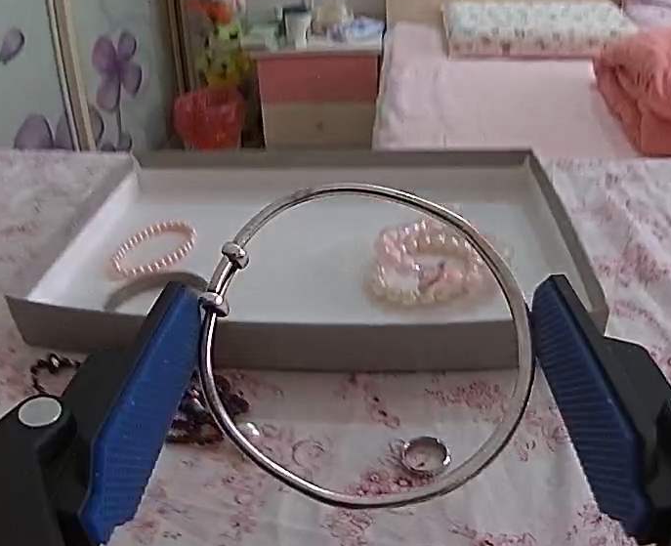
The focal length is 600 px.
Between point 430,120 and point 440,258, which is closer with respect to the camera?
point 440,258

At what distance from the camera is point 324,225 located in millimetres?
433

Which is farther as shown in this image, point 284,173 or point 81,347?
point 284,173

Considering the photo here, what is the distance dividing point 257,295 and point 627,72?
50.24 inches

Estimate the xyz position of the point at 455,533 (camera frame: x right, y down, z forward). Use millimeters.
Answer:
(46, 108, 225)

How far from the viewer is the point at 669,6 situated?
182.6cm

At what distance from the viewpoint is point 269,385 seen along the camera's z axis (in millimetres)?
305

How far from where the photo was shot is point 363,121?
2102 mm

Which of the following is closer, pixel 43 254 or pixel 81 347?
pixel 81 347

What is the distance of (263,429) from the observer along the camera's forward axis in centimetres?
28.1

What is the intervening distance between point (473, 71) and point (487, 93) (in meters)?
0.177

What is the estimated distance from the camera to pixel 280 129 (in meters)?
2.172

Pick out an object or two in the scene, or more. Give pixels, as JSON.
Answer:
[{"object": "thin silver bangle", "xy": [369, 346]}]

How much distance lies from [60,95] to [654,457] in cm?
182.4

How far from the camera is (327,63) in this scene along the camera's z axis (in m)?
2.003

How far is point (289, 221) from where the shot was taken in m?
0.439

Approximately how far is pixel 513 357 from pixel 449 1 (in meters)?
2.102

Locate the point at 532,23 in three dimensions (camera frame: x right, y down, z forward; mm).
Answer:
(647, -793, 1767)
